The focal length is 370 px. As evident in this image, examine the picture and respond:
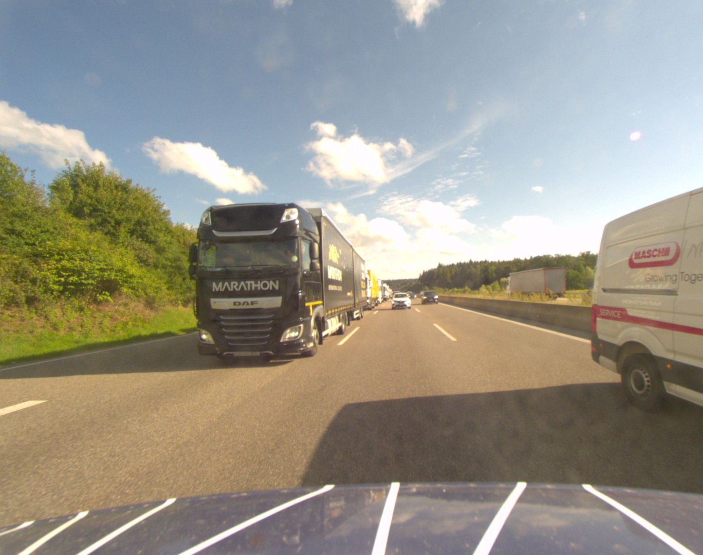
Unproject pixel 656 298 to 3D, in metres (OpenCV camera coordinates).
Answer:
(3.49, 0.24, 3.83)

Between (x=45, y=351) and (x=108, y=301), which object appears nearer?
(x=45, y=351)

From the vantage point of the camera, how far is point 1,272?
669 inches

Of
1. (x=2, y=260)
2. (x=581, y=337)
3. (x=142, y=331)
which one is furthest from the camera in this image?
(x=142, y=331)

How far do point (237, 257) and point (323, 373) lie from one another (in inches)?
175

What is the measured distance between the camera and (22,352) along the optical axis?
566 inches

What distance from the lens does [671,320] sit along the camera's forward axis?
354 cm

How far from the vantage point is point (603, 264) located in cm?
498

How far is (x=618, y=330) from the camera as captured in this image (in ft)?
14.5

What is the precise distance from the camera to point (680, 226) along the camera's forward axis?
360cm

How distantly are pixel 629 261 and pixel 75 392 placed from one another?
944 cm

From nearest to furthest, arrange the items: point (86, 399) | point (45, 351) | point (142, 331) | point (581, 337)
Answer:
point (581, 337) < point (86, 399) < point (45, 351) < point (142, 331)

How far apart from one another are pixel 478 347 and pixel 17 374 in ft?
37.8

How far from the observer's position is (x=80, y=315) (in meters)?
19.9

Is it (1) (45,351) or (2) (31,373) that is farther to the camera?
(1) (45,351)

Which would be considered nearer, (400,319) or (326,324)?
(326,324)

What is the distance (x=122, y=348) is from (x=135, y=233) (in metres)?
17.6

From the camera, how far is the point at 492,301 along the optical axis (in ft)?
83.9

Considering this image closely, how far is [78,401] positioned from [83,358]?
6.38 metres

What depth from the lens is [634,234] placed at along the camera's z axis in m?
4.38

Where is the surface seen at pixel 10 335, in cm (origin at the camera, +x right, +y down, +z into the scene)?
(-1236, 219, 1540)

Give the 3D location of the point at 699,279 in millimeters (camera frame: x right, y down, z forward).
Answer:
(3418, 14, 3250)

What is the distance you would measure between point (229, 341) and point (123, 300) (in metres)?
17.9
